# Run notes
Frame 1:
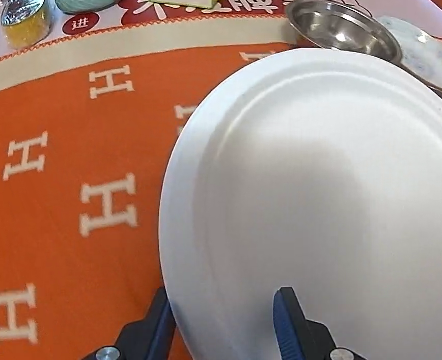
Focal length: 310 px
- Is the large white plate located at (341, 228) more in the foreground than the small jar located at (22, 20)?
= Yes.
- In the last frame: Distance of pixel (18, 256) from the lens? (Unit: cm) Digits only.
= 20.9
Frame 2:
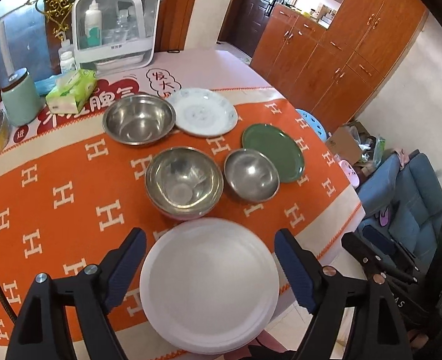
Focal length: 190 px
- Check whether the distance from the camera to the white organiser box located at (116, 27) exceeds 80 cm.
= No.
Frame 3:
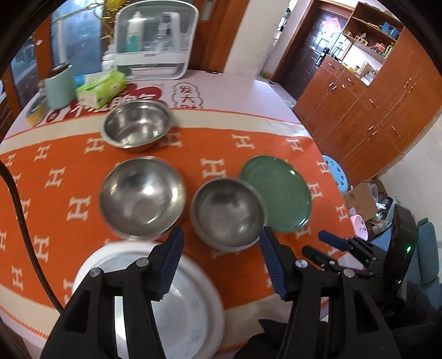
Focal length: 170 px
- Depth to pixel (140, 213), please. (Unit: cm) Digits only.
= 23.2
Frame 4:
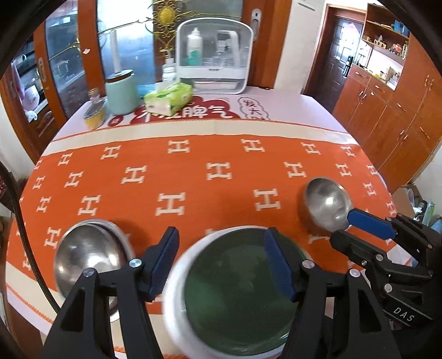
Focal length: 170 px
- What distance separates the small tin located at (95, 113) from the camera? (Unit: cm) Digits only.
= 38.5
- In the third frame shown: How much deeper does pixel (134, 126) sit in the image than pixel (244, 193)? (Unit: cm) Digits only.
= 6.6
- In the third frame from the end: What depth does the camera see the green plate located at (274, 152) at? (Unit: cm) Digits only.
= 46.4
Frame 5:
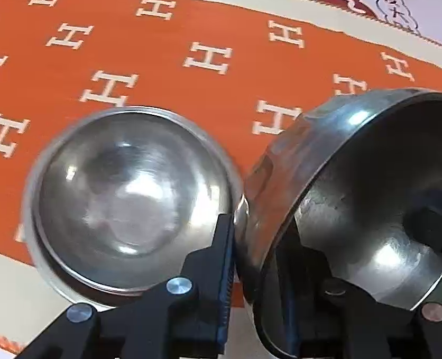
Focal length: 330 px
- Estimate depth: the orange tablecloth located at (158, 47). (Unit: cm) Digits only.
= 34.2
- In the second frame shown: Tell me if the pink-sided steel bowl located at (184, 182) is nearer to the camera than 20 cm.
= No.
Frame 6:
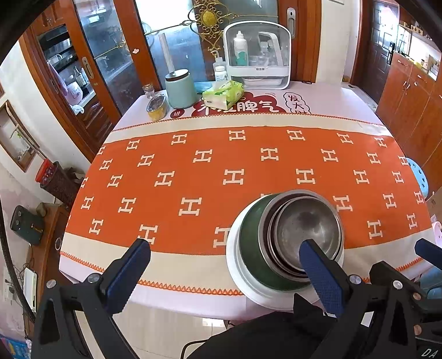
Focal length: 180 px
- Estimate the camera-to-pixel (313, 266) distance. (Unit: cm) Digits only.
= 8.3
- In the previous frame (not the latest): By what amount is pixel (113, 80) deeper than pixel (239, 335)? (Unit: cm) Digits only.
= 8.9
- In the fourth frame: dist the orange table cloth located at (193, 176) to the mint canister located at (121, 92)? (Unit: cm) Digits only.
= 37.1
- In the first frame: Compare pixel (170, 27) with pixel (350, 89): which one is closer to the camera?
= pixel (350, 89)
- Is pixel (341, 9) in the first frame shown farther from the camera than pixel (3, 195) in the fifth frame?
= Yes.
